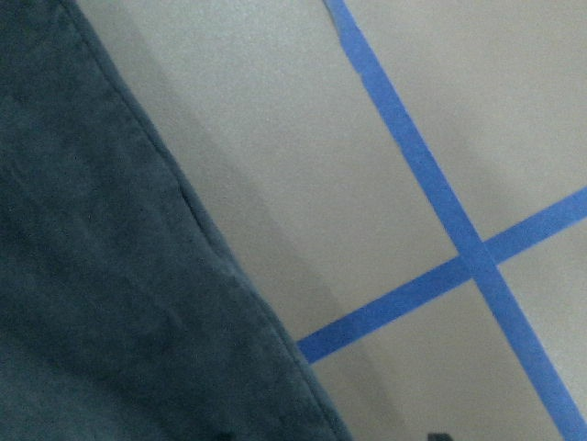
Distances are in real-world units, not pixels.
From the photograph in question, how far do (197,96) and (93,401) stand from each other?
0.13 meters

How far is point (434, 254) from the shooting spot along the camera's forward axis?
164 mm

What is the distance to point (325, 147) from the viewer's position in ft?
0.56

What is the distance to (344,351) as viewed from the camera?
0.16 m

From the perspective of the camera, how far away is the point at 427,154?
16.8 centimetres

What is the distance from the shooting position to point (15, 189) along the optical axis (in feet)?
0.55

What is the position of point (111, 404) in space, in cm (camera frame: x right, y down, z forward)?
(-7.0, 7.1, 16.1)

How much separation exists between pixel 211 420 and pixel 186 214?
78 millimetres

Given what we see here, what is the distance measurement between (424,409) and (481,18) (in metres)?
0.15

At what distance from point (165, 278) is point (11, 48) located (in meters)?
0.12

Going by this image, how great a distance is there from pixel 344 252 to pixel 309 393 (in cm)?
5.4

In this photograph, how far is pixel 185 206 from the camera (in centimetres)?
16.4

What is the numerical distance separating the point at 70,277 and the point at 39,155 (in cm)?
5.0

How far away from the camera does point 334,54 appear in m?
0.17

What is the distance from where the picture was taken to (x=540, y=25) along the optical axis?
17.0 centimetres

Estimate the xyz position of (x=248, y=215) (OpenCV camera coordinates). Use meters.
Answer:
(-0.019, -0.001, 0.169)

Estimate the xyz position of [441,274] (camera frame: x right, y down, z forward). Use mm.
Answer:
(56, 21, 163)

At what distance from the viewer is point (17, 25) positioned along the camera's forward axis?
17.6 cm
